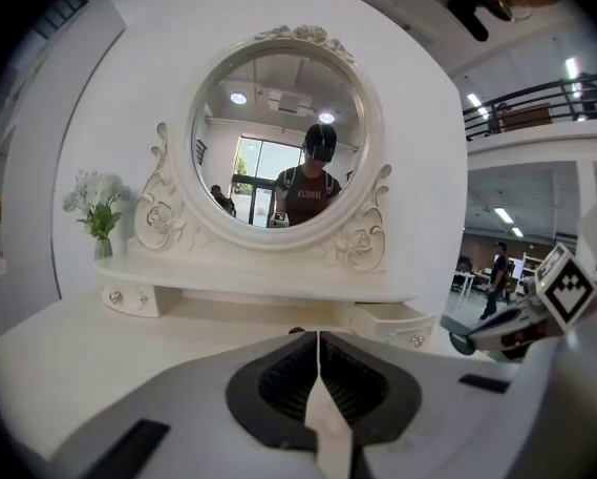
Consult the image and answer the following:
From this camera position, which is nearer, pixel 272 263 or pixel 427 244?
pixel 272 263

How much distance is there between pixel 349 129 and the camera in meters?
0.38

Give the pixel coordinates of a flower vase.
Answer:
(101, 216)

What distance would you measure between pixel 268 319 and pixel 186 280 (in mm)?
177

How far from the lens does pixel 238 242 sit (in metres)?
0.34

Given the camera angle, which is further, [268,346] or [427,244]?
[427,244]

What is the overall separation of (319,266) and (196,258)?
295 millimetres

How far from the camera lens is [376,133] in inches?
14.27

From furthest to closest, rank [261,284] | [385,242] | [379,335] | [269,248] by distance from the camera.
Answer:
[385,242] > [269,248] > [261,284] > [379,335]

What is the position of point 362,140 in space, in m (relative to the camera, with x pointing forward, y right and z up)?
(0.383, 0.171, 0.281)

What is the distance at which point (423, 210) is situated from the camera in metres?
0.46

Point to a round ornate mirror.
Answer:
(280,140)

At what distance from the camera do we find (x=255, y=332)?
0.865ft

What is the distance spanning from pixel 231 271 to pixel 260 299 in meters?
0.10

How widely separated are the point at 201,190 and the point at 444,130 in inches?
37.28

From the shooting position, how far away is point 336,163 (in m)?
0.39

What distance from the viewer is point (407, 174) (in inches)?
17.08

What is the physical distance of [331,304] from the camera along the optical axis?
0.38 meters

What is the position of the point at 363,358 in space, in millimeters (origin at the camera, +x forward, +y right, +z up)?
(60, 30, -57)
